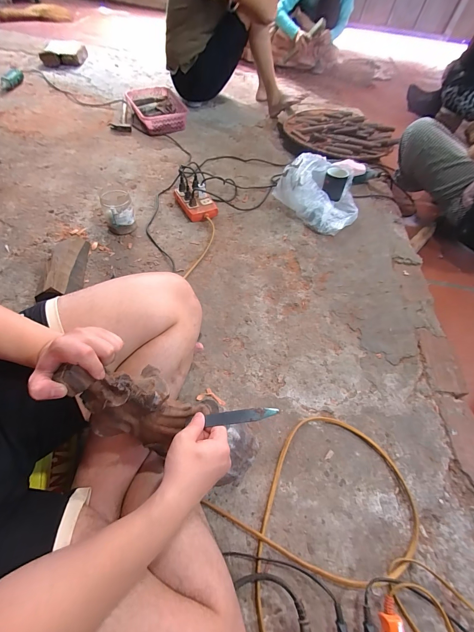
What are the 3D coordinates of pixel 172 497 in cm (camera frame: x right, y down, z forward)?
(-7.1, 20.1, 29.6)

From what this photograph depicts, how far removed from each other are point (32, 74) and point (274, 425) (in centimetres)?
192.8

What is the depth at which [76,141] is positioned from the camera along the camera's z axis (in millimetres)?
1164

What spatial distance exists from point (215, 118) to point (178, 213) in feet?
2.395

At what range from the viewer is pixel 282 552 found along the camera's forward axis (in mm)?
471

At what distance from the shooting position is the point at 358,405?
2.099 feet

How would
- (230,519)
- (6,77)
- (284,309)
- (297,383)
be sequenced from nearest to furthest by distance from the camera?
1. (230,519)
2. (297,383)
3. (284,309)
4. (6,77)

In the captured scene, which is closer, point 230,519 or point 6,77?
point 230,519

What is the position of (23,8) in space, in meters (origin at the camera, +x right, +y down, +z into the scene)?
(-1.289, -1.846, 1.656)

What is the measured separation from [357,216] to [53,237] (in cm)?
99.8

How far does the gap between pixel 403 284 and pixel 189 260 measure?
25.37 inches

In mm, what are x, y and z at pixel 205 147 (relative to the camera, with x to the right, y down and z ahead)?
(-143, -749, 1242)

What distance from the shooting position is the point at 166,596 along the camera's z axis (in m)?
0.303

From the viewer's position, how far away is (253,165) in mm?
1204

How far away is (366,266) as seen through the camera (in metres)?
0.878

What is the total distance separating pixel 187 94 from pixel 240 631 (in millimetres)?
1773

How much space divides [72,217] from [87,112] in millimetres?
742

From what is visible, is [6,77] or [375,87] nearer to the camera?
[6,77]

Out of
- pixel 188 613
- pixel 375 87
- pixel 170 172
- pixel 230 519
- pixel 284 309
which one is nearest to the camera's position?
pixel 188 613

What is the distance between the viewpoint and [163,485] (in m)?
0.306

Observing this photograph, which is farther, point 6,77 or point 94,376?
point 6,77

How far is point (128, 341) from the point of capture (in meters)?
0.429

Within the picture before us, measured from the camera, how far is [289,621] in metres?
0.429
